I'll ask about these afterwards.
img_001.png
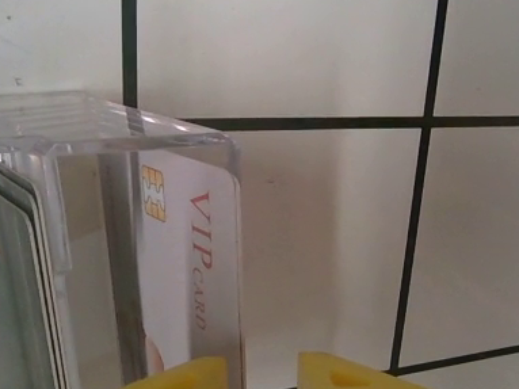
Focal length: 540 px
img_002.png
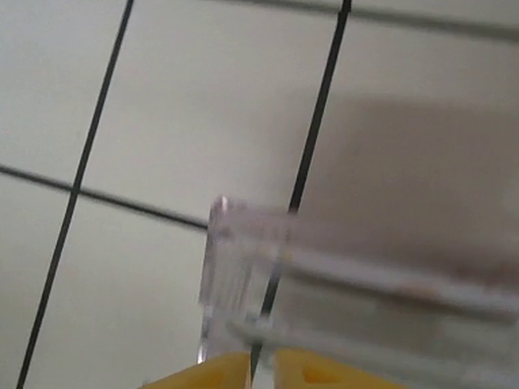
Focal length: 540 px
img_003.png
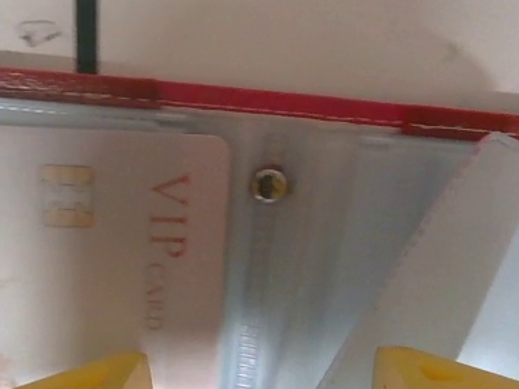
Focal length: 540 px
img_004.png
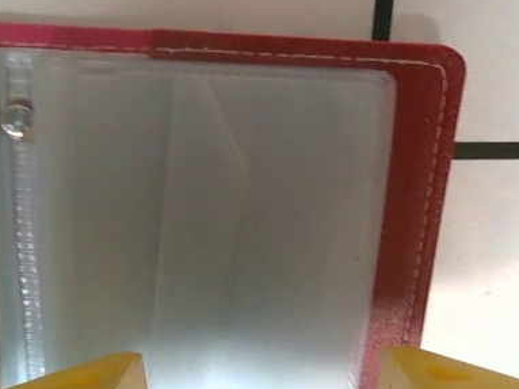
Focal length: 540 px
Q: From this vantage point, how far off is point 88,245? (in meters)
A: around 0.097 metres
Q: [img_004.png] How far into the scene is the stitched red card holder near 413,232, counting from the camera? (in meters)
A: around 0.108 metres
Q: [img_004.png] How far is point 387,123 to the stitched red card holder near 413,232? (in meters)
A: around 0.023 metres
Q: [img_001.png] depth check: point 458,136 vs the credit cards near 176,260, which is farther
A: point 458,136
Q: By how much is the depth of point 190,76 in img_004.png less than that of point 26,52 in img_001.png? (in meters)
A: 0.044 metres
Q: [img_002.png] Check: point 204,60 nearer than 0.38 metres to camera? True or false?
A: true
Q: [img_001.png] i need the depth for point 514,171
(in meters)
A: around 0.204 metres
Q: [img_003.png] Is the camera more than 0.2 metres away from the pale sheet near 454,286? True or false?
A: false
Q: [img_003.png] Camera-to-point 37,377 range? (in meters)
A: around 0.101 metres
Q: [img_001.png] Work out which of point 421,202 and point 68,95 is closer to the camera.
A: point 68,95
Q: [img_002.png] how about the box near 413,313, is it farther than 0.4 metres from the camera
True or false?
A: false
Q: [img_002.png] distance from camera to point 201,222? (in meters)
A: around 0.224 metres
